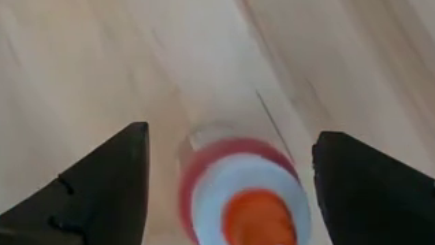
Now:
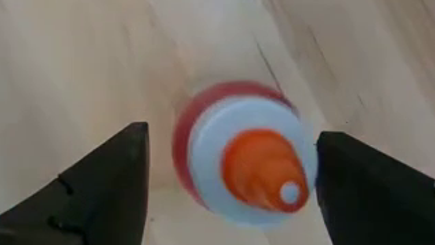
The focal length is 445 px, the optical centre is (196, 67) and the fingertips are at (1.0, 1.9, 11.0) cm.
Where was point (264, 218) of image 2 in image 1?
out of view
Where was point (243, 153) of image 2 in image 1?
[242, 212]
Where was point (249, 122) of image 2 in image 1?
[250, 181]
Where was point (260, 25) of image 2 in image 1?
[258, 74]
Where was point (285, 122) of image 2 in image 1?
[283, 184]
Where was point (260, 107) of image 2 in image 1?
[260, 168]
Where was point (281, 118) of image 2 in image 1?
[279, 179]
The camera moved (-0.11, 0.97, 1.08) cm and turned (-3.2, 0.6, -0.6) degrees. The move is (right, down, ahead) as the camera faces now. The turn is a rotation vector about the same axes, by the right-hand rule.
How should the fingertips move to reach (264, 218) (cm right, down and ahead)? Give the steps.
Match in image 1: out of view, so can't triangulate
Depth ≈ 9.2 cm
Right of the camera = (x - centre x) × depth / focal length = (264 - 196) × 9.2 / 445 = 1.4 cm
Down from the camera = (y - centre y) × depth / focal length = (218 - 67) × 9.2 / 445 = 3.1 cm
Offset = (right, down, depth) - fingertips = (1.4, 3.1, 9.2) - (1.0, 1.9, 11.0) = (0.4, 1.2, -1.8) cm
Would the fingertips close on that exact spot? yes
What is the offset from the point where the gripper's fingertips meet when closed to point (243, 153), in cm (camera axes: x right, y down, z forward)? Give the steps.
Match in image 1: (242, 212)
Lens distortion: small
Without the rotation = (242, 212) rotated by (3.2, -0.6, 0.6) degrees = (235, 185)
Disparity in y = 185 - 153 = 32 px
Pixels from centre = 185 - 67 = 118 px
Depth = (focal length × move down - pixels from centre × move ahead) / disparity = (445 × 0.97 - 118 × 1.08) / 32 = (431.65 - 127.44) / 32 = 304.21 / 32 = 9.5 cm
Right of the camera = (x - centre x) × depth / focal length = (243 - 196) × 9.5 / 445 = 1.0 cm
Down from the camera = (y - centre y) × depth / focal length = (153 - 67) × 9.5 / 445 = 1.8 cm
Offset = (right, down, depth) - fingertips = (1.0, 1.8, 9.5) - (1.0, 1.9, 11.0) = (0.0, -0.1, -1.5) cm
Would the fingertips close on that exact spot? yes
